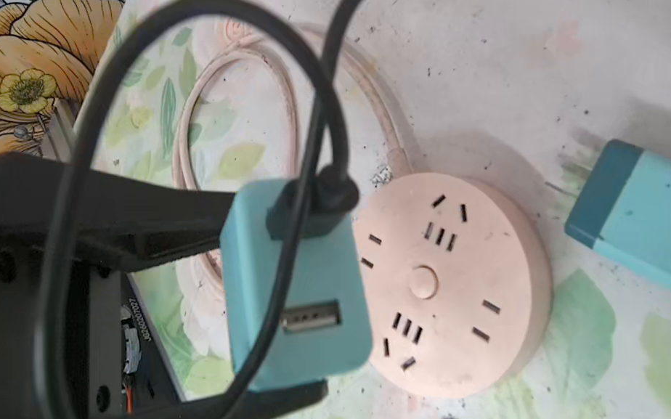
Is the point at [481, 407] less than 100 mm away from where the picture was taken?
nope
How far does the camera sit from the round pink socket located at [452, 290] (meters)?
approximately 0.233 m
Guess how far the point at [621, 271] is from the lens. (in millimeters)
approximately 215 mm
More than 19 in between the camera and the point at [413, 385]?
nope
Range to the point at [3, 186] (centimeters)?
approximately 11.9 cm
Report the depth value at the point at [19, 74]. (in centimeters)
approximately 53.8 cm
